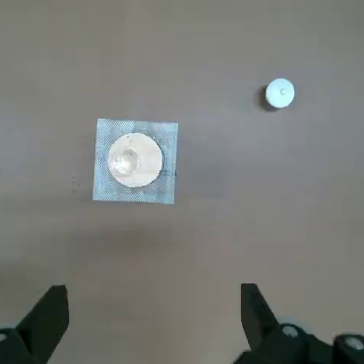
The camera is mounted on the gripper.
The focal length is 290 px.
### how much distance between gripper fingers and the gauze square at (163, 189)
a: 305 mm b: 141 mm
a

